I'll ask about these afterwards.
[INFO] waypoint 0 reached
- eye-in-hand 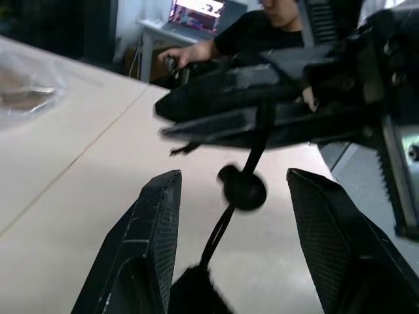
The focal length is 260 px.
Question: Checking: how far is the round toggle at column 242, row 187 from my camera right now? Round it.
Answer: about 10 centimetres

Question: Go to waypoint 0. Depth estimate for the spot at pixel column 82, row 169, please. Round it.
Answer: about 31 centimetres

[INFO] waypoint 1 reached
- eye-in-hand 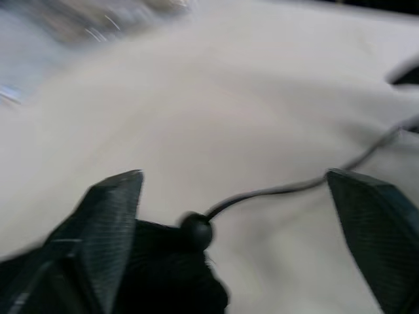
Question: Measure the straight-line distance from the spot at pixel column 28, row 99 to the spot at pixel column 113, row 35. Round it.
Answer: about 16 centimetres

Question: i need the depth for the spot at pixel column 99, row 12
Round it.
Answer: about 35 centimetres

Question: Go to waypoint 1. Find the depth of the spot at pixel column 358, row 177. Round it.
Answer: about 8 centimetres

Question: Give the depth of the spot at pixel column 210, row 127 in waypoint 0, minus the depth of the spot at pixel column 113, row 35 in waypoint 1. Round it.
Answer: -25 centimetres

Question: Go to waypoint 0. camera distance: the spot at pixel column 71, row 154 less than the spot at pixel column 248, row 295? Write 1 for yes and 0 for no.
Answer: 0

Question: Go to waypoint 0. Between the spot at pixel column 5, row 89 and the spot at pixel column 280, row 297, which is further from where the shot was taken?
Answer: the spot at pixel column 5, row 89

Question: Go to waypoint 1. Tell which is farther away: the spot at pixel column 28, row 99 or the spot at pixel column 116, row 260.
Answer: the spot at pixel column 28, row 99

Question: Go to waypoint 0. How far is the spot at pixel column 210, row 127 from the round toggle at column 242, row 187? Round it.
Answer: about 3 centimetres

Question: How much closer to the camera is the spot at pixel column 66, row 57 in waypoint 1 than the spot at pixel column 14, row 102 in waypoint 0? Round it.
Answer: 7 centimetres

